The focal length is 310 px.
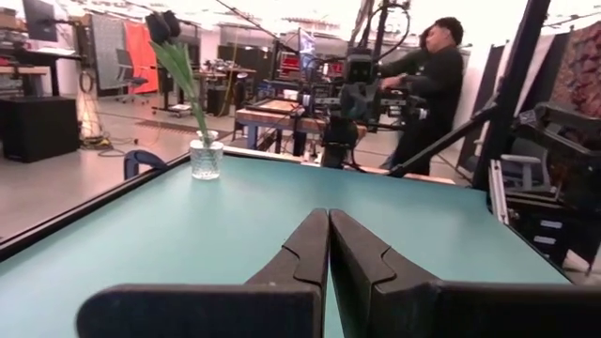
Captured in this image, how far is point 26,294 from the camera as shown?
0.998 ft

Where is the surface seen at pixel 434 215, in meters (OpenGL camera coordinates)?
(0.265, -0.088, -0.609)

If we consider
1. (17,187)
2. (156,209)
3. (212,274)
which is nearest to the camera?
(212,274)

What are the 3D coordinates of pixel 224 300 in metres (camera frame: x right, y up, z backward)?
(-0.009, -0.015, -0.035)

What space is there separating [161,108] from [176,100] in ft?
1.035

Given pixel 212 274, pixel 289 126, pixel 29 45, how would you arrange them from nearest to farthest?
pixel 212 274, pixel 289 126, pixel 29 45

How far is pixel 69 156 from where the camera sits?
3.097m

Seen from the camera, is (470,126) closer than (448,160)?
Yes

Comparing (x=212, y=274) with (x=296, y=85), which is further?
(x=296, y=85)

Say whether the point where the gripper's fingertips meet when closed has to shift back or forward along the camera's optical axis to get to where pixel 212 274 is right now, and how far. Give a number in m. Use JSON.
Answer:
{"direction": "forward", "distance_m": 0.258}

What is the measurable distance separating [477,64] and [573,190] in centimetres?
415.6

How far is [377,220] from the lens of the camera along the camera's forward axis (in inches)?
22.11

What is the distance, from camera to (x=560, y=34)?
276.0cm

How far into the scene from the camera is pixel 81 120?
3726 millimetres

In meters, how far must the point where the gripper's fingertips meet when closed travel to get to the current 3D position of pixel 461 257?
0.446

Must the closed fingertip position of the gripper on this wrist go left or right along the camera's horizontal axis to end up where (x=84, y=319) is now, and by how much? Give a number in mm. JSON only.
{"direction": "left", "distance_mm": 36}

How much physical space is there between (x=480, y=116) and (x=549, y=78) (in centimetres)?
285.9

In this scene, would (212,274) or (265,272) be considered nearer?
(265,272)

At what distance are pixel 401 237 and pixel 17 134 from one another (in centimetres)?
351.1

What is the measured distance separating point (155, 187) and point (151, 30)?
28.7 cm

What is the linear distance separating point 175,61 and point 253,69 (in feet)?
14.807

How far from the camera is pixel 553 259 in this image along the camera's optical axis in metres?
0.742

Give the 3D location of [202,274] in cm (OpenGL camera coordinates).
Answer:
(-12.1, -12.4, -36.5)

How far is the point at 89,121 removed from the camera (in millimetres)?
3762

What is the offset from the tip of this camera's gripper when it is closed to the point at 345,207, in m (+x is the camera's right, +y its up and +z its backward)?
(0.073, -0.052, -0.486)

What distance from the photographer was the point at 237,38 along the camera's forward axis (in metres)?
4.715

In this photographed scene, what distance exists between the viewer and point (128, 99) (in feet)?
19.473
